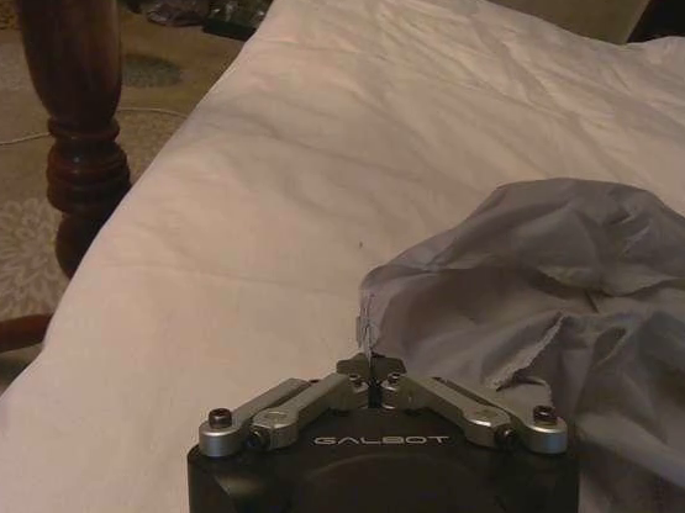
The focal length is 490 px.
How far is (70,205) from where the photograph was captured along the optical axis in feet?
2.033

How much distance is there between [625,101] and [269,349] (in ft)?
3.078

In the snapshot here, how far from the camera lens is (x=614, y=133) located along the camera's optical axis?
728 mm

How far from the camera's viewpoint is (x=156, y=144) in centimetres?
161.9

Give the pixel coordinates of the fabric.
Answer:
(369, 344)

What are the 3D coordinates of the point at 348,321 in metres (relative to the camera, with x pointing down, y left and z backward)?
(0.039, -0.004, -0.295)

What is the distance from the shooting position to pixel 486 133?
0.597 metres

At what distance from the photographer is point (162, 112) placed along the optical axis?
5.933ft

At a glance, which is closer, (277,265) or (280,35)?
(277,265)

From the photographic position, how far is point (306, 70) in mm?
620

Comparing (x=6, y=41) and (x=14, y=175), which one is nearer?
(x=14, y=175)

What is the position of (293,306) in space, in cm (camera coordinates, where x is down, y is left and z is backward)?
(3.0, 3.0, -29.3)

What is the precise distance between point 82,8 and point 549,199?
0.494m

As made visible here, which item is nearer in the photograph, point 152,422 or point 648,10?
point 152,422

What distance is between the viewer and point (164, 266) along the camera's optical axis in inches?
11.65

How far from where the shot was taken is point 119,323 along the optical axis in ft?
0.842

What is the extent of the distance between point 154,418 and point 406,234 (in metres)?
0.235

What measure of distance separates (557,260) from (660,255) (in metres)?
0.127
